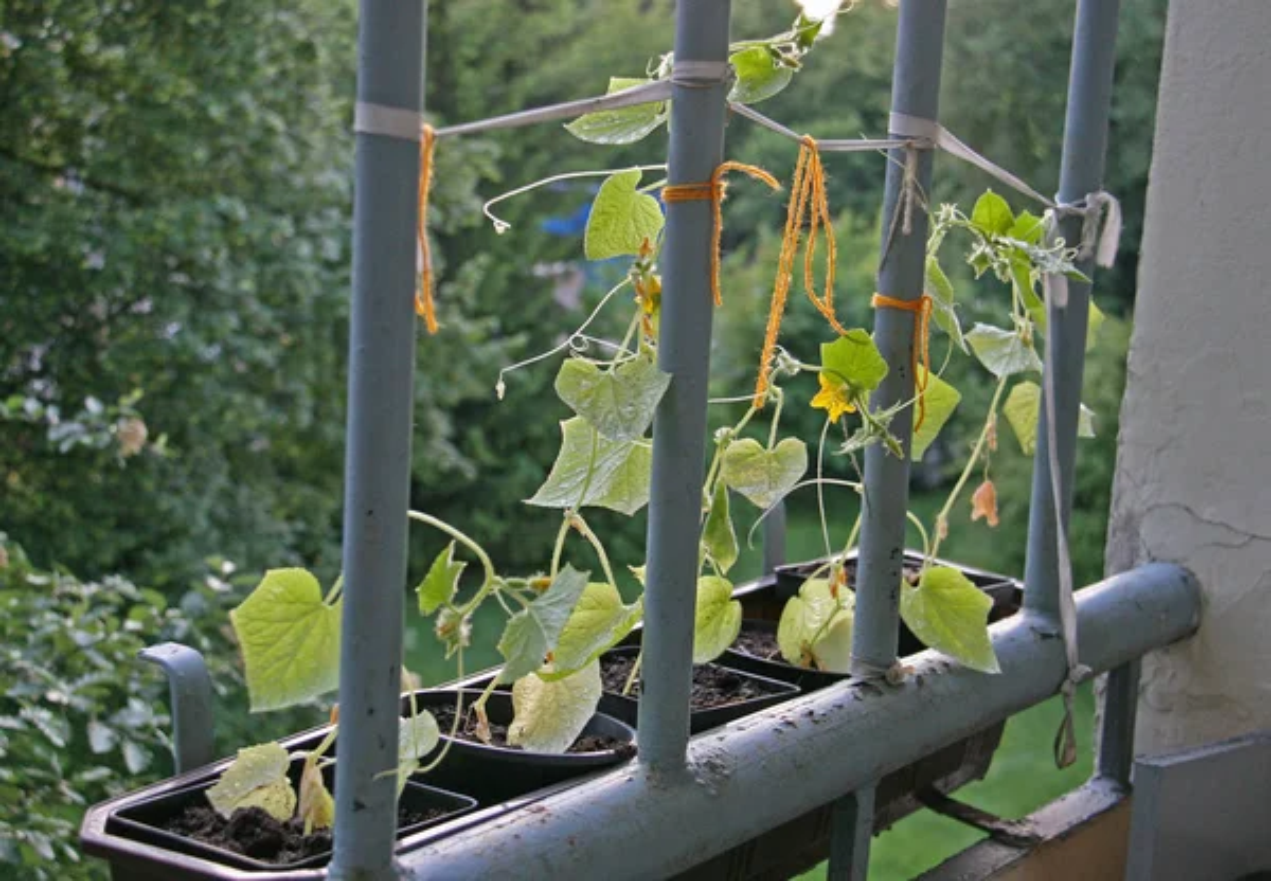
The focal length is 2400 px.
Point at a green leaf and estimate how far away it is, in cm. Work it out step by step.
Pixel: (287, 640)
Opposite edges: (287, 570), (289, 706)
Size in pixels = √((289 − 287)² + (706 − 570)²) = 136 px
Physical size ≈ 7.3 cm
Depth = focal length × physical size ÷ size in pixels = 2400 × 7.3 ÷ 136 = 128.8 cm
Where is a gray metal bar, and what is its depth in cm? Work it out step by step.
Pixel: (187, 704)
Opposite edges: (174, 642), (200, 765)
Size in pixels = √((200 − 174)² + (765 − 642)²) = 126 px
Physical size ≈ 7.0 cm
Depth = focal length × physical size ÷ size in pixels = 2400 × 7.0 ÷ 126 = 133.3 cm
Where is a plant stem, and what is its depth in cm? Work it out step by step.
Pixel: (967, 471)
Opposite edges: (928, 562), (1007, 378)
Size in pixels = √((1007 − 928)² + (562 − 378)²) = 200 px
Physical size ≈ 14.6 cm
Depth = focal length × physical size ÷ size in pixels = 2400 × 14.6 ÷ 200 = 175.2 cm
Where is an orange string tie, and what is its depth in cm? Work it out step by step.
Pixel: (791, 240)
Opposite edges: (759, 407), (814, 140)
Size in pixels = √((814 − 759)² + (407 − 140)²) = 273 px
Physical size ≈ 15.8 cm
Depth = focal length × physical size ÷ size in pixels = 2400 × 15.8 ÷ 273 = 138.9 cm
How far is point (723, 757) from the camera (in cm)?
135.5
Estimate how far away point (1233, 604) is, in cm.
184.3
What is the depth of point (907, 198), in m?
1.461
